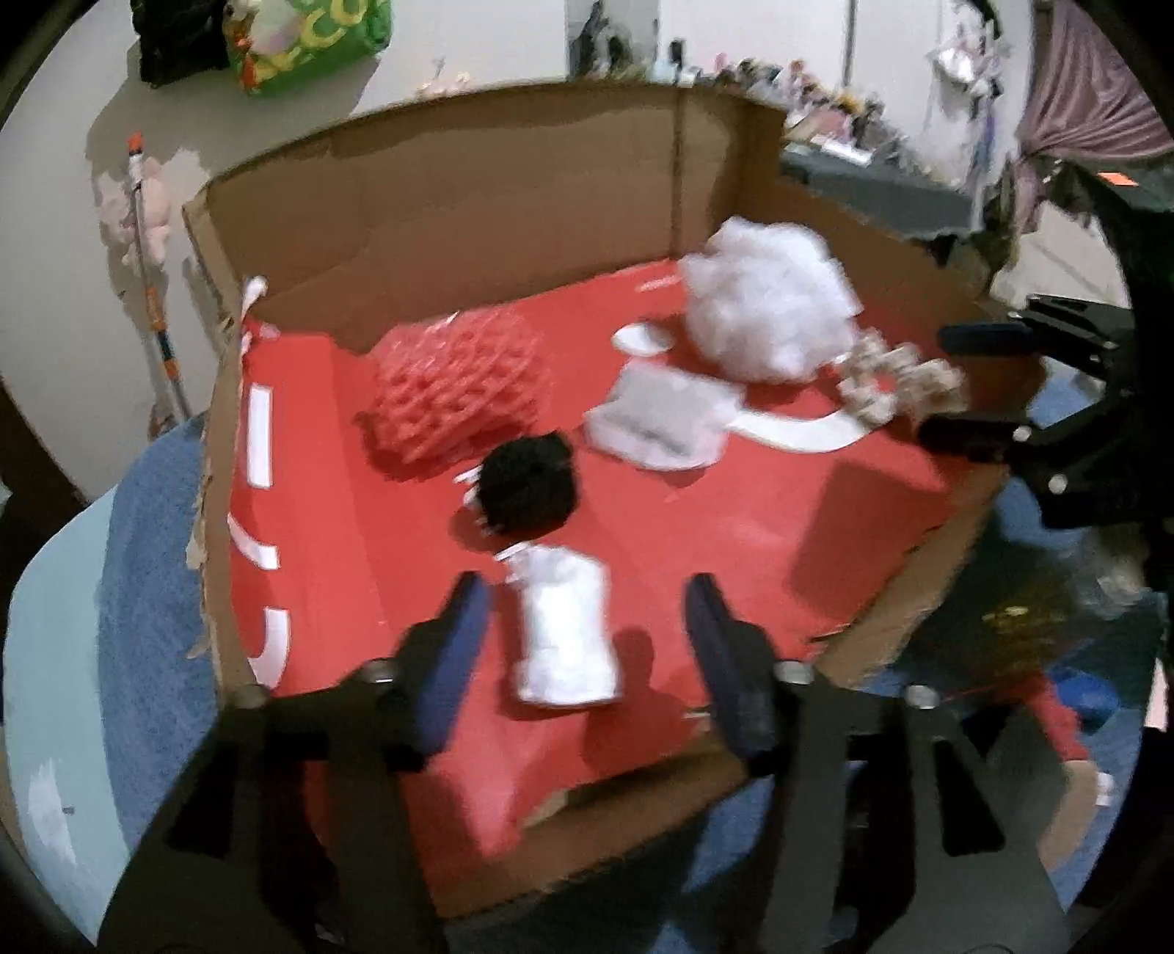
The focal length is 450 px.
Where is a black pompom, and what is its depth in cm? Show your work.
Pixel: (529, 483)
Edges: (474, 497), (576, 480)
Span in the image = √((576 - 474)² + (497 - 480)²) = 103 px
Physical span ≈ 3.5 cm
Distance from the camera = focal length × physical span / span in the image = 450 × 3.5 / 103 = 15.3 cm
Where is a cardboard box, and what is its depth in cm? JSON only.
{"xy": [456, 213], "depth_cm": 21.3}
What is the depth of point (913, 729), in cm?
5.3
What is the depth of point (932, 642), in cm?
13.0
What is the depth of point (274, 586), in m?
0.115
